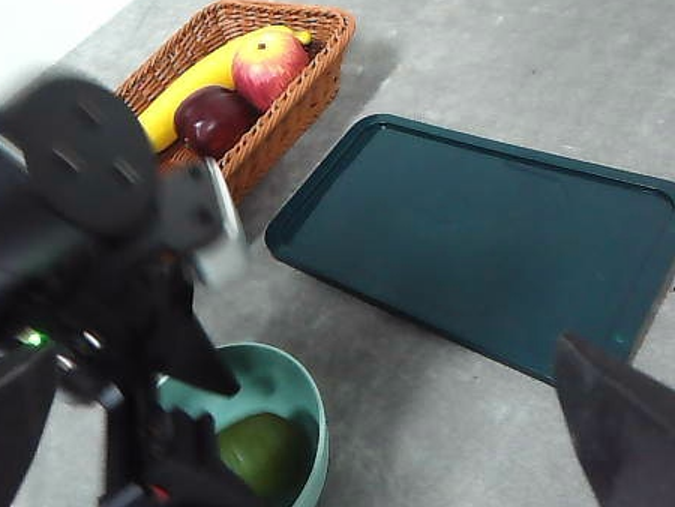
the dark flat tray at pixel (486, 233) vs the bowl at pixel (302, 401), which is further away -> dark flat tray
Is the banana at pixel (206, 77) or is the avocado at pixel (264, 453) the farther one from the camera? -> banana
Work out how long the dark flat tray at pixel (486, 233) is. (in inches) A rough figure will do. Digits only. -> 11
